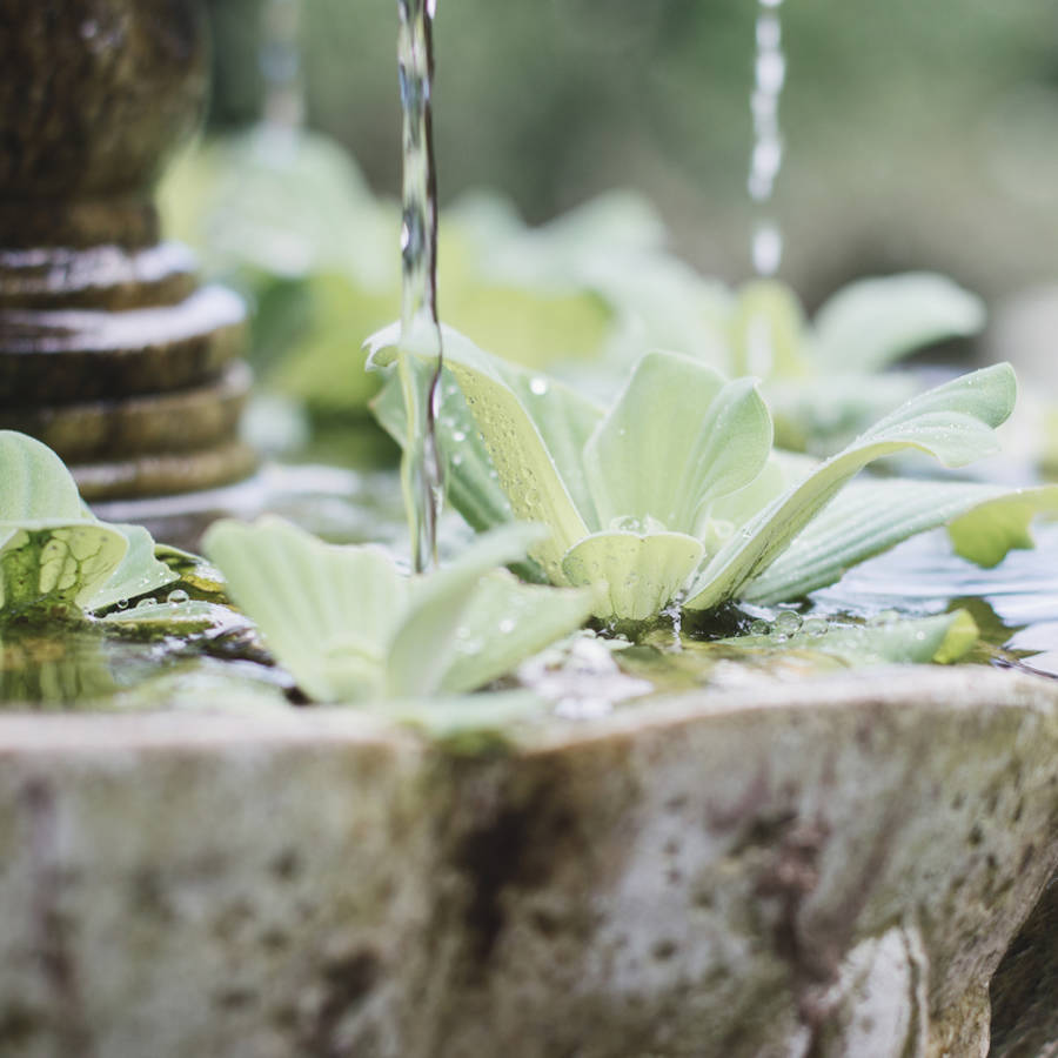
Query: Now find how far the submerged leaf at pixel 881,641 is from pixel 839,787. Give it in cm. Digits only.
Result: 7.2
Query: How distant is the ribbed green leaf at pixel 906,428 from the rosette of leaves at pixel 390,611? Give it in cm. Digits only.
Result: 16.3
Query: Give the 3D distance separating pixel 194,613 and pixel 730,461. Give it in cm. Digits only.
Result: 16.8
